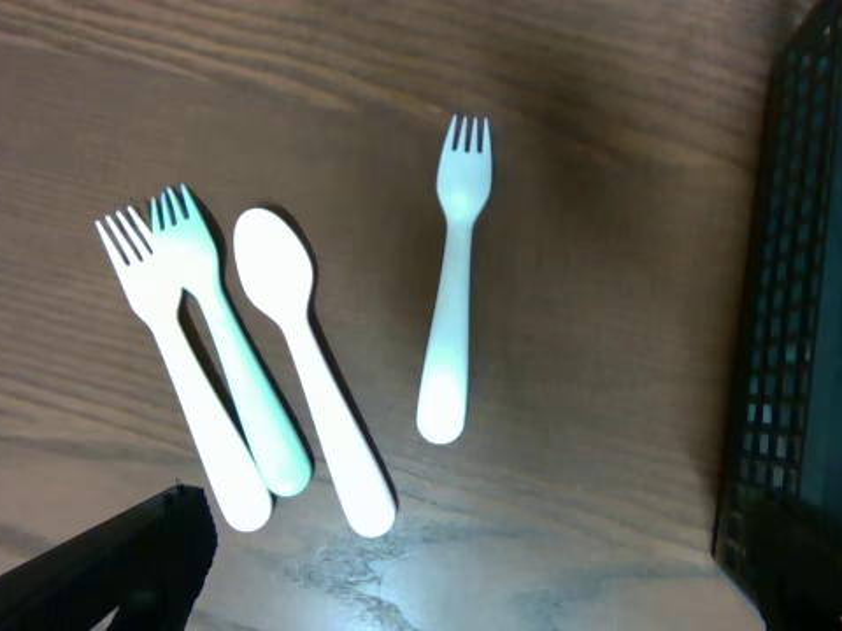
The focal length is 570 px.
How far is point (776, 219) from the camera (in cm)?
25.5
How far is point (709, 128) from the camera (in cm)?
28.9
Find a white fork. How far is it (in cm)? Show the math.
Pixel: (467, 151)
Edge pixels: (441, 443), (469, 120)
Size in the image = sqrt((469 - 441)**2 + (443 - 120)**2) = 324 px
Real size ~ 15.9 cm
Distance = focal length * real size / size in the image = 570 * 15.9 / 324 = 28.0 cm
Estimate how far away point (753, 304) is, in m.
0.262
